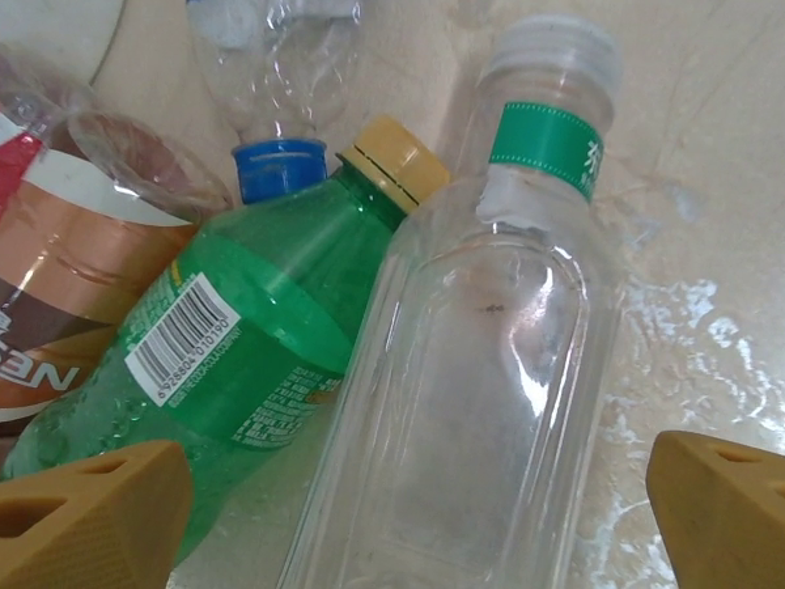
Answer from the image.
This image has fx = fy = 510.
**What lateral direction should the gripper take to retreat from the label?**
left

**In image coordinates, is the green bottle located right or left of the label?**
left

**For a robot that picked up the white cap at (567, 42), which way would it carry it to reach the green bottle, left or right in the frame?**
left

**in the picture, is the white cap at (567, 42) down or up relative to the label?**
up

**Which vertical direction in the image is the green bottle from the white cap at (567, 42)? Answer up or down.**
down

